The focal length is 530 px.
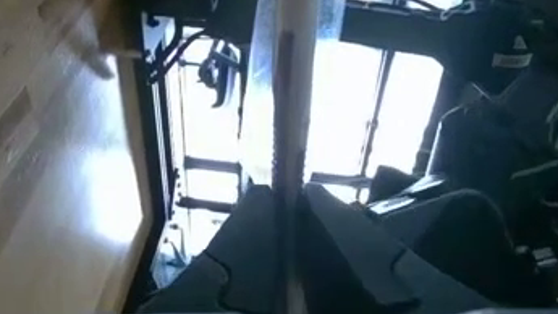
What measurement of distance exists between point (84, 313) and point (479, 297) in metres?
0.563

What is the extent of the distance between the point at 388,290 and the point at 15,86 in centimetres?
35.5

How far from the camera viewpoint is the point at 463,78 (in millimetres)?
501

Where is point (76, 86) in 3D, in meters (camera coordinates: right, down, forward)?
(-0.183, -0.064, 0.457)

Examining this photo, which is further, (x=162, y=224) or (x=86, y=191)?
(x=162, y=224)

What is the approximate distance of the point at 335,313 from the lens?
7.8cm

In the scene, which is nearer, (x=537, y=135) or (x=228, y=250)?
(x=228, y=250)

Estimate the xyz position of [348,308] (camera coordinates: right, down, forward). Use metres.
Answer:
(0.009, 0.020, 0.072)

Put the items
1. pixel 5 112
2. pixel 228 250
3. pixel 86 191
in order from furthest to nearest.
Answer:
1. pixel 86 191
2. pixel 5 112
3. pixel 228 250

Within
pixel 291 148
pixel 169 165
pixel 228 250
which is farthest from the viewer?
pixel 169 165

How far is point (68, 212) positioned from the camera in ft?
1.564

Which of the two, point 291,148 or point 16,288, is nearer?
point 291,148

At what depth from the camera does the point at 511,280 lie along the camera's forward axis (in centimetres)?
14.5

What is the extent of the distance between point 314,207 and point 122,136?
54.3 cm

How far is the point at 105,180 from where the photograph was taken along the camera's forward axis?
0.564m

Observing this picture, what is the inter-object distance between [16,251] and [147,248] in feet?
1.247

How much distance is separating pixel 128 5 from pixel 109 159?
0.171 m

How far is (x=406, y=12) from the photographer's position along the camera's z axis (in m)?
0.503

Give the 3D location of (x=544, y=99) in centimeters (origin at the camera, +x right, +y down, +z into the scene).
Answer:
(17.1, -3.8, 34.8)

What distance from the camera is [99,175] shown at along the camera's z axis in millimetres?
545

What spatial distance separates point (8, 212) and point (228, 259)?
1.153 ft

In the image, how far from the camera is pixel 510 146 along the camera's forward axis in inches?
10.59

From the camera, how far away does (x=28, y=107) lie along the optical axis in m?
0.374
